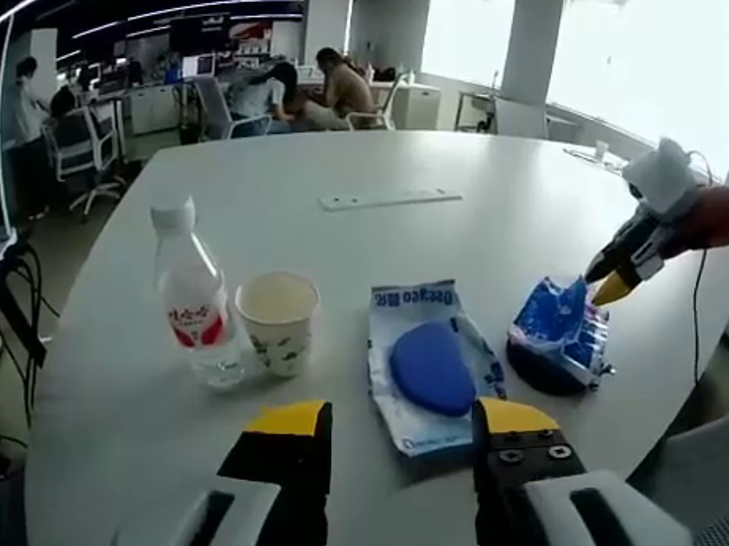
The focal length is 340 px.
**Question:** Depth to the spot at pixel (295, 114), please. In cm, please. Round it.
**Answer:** The camera is 251 cm from the spot at pixel (295, 114).

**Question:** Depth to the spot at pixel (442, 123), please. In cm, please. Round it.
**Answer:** The camera is 369 cm from the spot at pixel (442, 123).

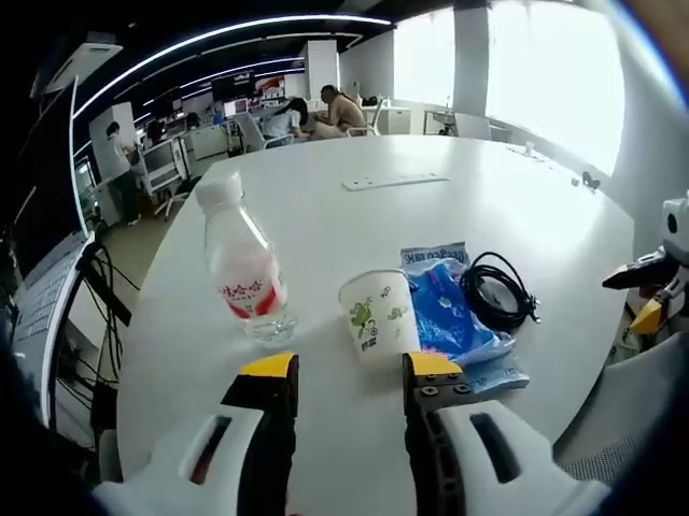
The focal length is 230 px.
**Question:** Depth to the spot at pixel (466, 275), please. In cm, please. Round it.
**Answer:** The camera is 25 cm from the spot at pixel (466, 275).

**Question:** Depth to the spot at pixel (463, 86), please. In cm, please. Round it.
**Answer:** The camera is 213 cm from the spot at pixel (463, 86).

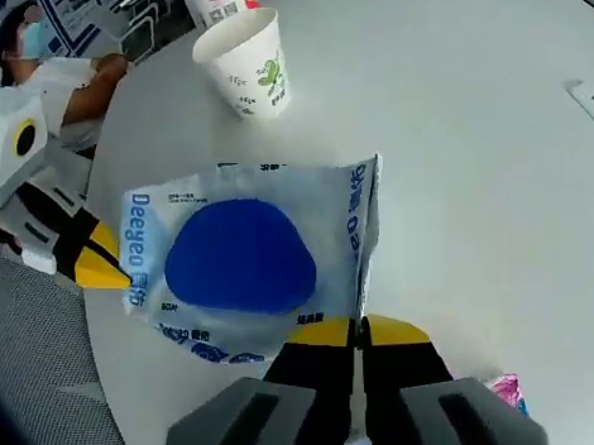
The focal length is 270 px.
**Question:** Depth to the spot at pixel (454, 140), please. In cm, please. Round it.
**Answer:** The camera is 16 cm from the spot at pixel (454, 140).

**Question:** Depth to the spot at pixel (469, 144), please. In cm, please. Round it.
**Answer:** The camera is 16 cm from the spot at pixel (469, 144).

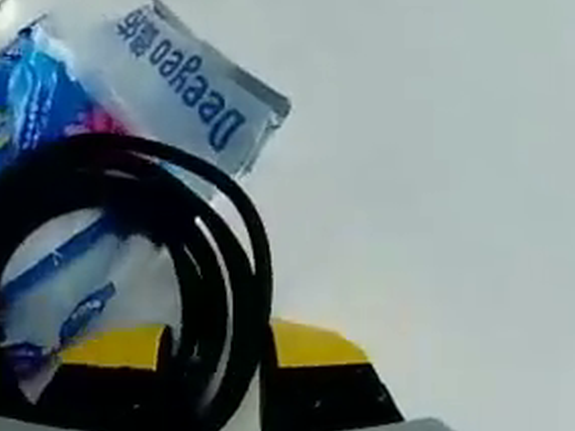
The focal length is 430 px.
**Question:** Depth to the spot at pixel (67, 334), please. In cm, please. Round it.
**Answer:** The camera is 12 cm from the spot at pixel (67, 334).

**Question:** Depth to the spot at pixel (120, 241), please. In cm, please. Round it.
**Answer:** The camera is 13 cm from the spot at pixel (120, 241).

